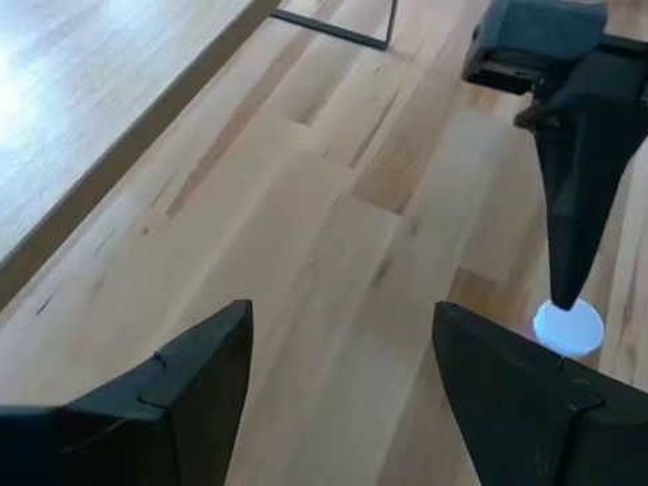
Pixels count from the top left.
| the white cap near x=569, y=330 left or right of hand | right |
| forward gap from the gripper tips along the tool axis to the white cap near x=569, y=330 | 6.6 centimetres |
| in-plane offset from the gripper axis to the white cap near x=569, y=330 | right: 9.9 centimetres / down: 4.1 centimetres |
